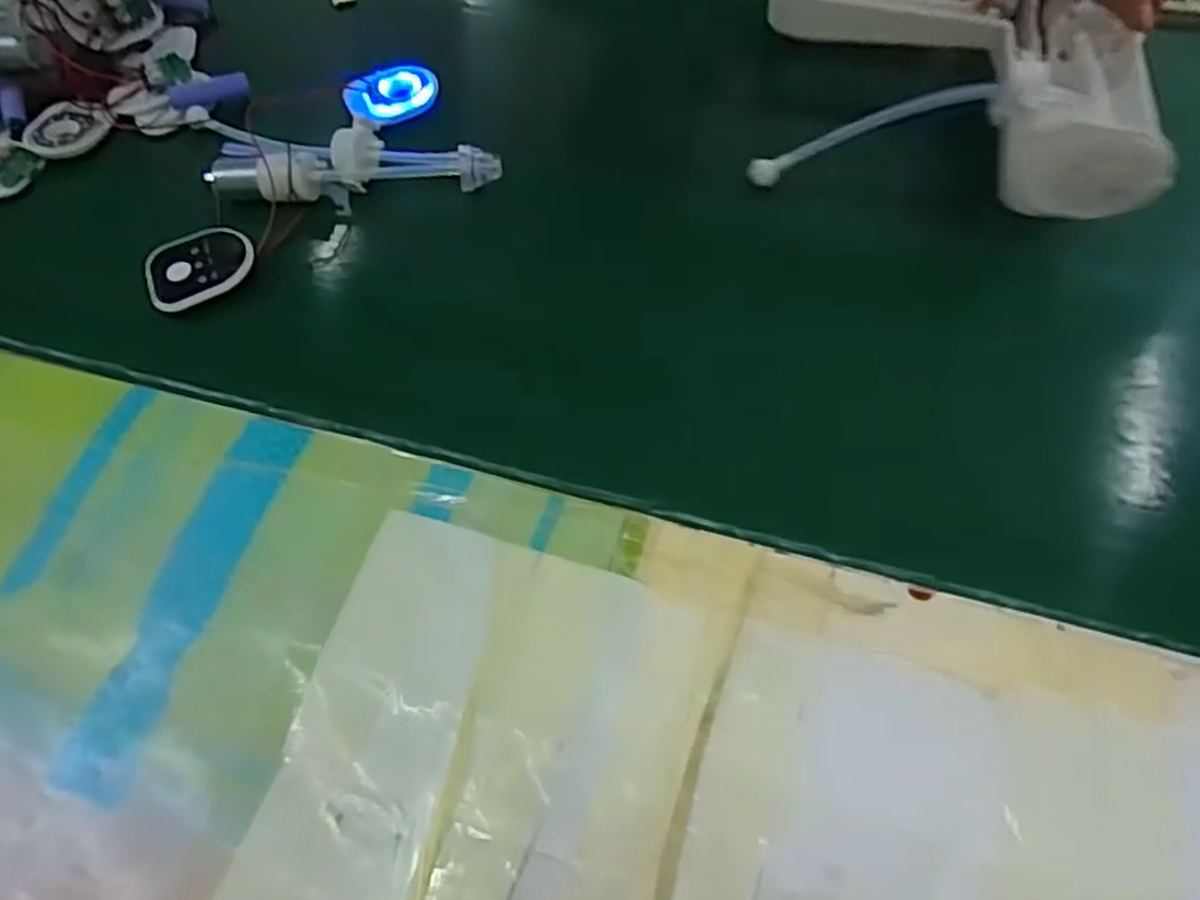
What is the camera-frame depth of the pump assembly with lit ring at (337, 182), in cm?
47.3
